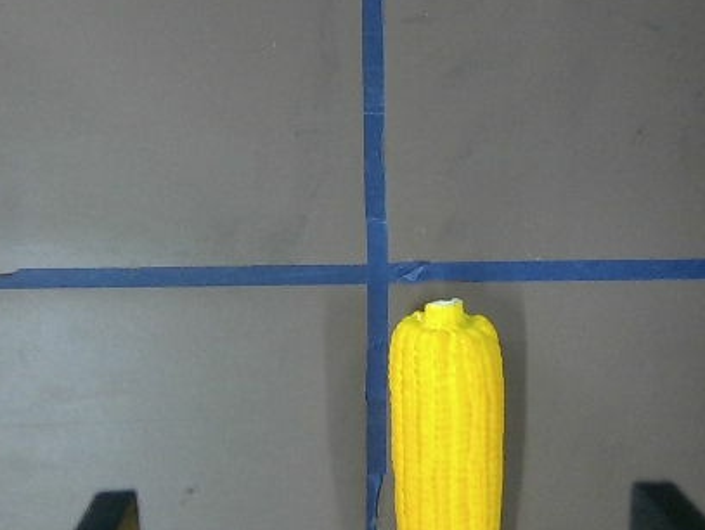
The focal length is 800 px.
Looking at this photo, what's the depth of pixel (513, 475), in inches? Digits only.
15.9
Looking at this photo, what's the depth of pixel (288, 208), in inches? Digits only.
14.9
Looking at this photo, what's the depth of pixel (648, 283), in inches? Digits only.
15.3
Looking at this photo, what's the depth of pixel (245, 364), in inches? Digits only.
15.4
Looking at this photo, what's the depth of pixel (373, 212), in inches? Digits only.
15.0
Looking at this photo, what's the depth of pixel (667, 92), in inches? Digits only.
14.7
